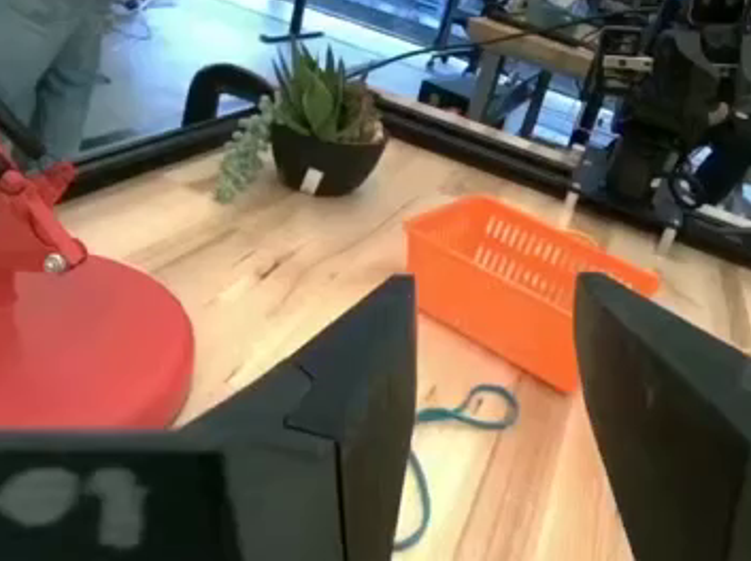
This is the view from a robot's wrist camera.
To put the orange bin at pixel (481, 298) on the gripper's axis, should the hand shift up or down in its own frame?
down
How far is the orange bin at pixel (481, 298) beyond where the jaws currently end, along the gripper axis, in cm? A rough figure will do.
29 centimeters
